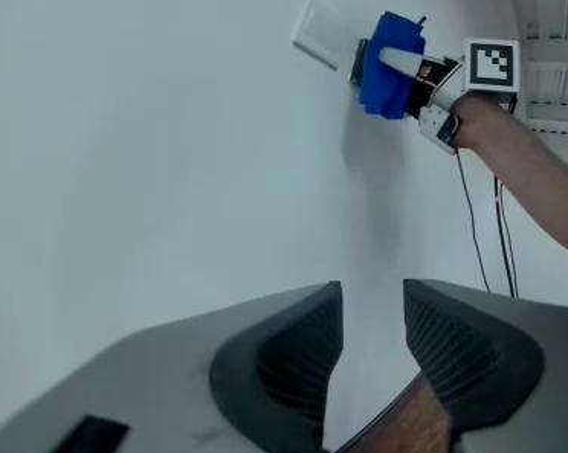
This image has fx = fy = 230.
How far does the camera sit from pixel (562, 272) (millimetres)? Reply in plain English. Looking through the camera, pixel (562, 272) is about 946mm away.
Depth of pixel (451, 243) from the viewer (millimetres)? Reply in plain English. Pixel (451, 243) is at a depth of 748mm.
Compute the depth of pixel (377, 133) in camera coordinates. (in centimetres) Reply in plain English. Along the camera's viewing axis, pixel (377, 133) is 41.0cm out.
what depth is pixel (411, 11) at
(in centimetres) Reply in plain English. Pixel (411, 11) lies at roughly 34.3cm from the camera.
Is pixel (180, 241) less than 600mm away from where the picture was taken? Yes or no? Yes.
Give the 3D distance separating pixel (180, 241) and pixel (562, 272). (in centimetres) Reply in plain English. The distance of pixel (180, 241) from pixel (562, 272) is about 224.2cm.
